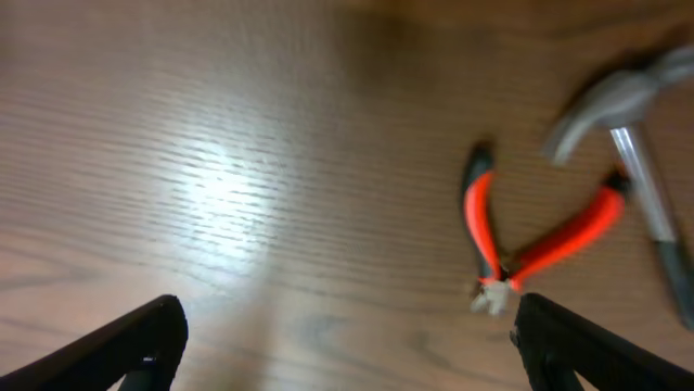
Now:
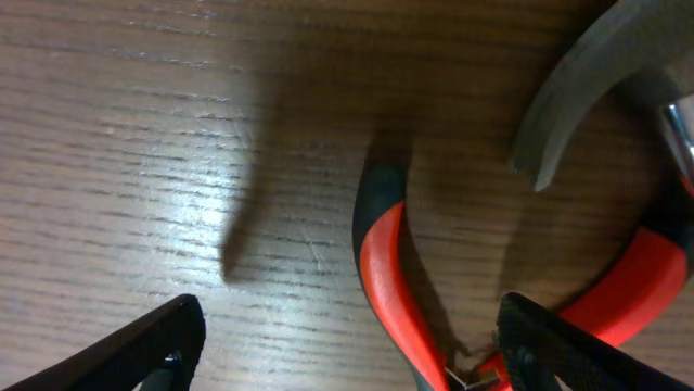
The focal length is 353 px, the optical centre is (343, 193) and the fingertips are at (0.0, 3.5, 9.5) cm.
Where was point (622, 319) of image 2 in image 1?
[592, 229]
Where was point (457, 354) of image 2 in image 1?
[501, 254]
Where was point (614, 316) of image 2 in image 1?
[586, 229]
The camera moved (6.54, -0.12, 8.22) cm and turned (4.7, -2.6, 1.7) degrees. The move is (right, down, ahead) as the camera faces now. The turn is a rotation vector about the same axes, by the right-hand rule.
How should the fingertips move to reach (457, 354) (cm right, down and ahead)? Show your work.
In image 1: (501, 254)
Lens distortion: small
Without the rotation = (501, 254) rotated by (-4.7, 2.6, -1.7) degrees = (526, 281)
Disparity in y = 281 - 354 = -73 px
Pixels from centre = 281 - 193 = 88 px
Depth = (focal length × move down - pixels from centre × move ahead) / disparity = (353 × (-0.12) - 88 × 8.22) / (-73) = (-42.36 - 723.36) / (-73) = -765.72 / (-73) = 10.5 cm
Right of the camera = (x - centre x) × depth / focal length = (457 - 343) × 10.5 / 353 = 3.4 cm
Down from the camera = (y - centre y) × depth / focal length = (354 - 193) × 10.5 / 353 = 4.8 cm
Offset = (right, down, depth) - fingertips = (3.4, 4.8, 10.5) - (0.0, 3.5, 9.5) = (3.4, 1.3, 1.0) cm
Is that point where the fingertips would close? maybe
